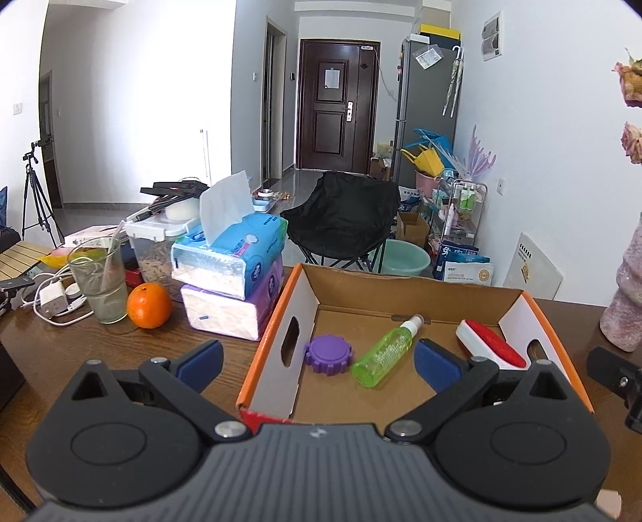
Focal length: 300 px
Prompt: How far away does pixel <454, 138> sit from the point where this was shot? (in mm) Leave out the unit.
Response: 2435

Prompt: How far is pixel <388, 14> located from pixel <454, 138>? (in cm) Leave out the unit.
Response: 240.0

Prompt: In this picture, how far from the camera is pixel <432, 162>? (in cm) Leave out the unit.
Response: 224.1

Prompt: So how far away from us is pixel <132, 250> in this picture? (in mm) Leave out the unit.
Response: 416

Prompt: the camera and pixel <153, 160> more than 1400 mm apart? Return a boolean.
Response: True

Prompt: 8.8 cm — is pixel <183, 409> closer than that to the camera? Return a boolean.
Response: True

